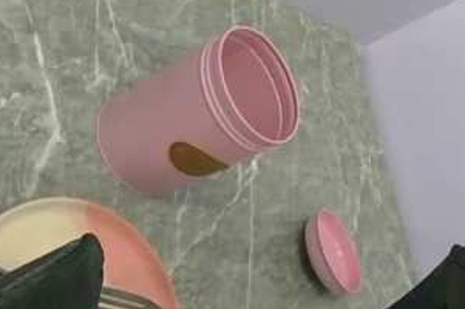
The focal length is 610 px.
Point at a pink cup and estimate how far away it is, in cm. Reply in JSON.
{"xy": [221, 105], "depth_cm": 47.2}
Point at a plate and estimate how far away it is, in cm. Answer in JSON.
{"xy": [31, 229], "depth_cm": 46.1}
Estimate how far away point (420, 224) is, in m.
1.053
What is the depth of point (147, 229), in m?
0.567
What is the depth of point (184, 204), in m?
0.615
